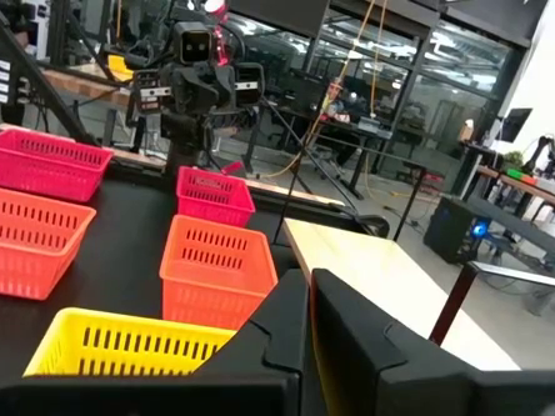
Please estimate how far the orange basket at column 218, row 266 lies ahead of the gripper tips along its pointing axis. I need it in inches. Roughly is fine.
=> 15 inches.
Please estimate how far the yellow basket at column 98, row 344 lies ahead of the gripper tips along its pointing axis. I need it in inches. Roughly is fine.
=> 6 inches.
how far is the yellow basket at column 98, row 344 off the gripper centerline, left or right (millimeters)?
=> Left 145 millimeters.
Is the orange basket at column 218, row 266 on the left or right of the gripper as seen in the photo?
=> Left.
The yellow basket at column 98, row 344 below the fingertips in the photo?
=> Yes.
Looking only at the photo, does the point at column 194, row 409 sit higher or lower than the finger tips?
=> Lower.
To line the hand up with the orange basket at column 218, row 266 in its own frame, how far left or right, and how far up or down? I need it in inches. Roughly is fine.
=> Left 4 inches, down 7 inches.
